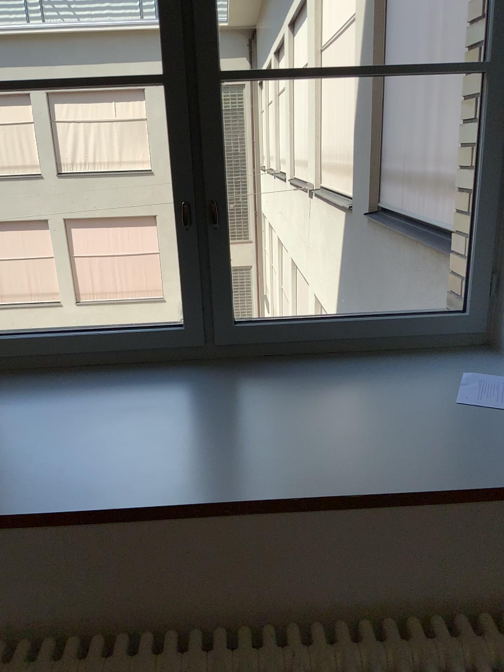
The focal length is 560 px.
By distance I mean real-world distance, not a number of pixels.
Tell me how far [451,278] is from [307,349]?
639mm

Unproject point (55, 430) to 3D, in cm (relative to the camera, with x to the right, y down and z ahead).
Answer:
(-46, 24, 131)

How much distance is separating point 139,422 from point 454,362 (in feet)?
3.04

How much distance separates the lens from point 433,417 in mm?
1310

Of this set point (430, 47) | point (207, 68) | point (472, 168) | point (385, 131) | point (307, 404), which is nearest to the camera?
point (307, 404)

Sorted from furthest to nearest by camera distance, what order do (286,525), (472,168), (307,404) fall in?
(472,168) > (307,404) > (286,525)

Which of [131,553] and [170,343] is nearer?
[131,553]

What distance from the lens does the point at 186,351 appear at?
1716 millimetres

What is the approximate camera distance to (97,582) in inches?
42.6

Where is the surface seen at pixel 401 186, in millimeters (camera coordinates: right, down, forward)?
(1087, -1026, 4027)

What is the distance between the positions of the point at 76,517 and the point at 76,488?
7cm

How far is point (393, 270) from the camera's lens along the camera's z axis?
3914mm

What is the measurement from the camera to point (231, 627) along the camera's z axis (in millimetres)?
1104

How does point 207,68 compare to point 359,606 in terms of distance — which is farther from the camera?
point 207,68

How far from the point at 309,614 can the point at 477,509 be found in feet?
1.29

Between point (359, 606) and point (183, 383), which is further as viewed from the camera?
point (183, 383)

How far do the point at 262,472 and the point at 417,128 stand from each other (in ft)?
11.4

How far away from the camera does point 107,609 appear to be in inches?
43.5

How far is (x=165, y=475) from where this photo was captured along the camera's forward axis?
1.10m

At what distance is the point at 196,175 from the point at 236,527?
3.12 ft

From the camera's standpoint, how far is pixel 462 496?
1.05 meters

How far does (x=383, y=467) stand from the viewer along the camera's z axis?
1106 millimetres

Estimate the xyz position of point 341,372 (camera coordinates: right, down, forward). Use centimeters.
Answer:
(26, 13, 159)
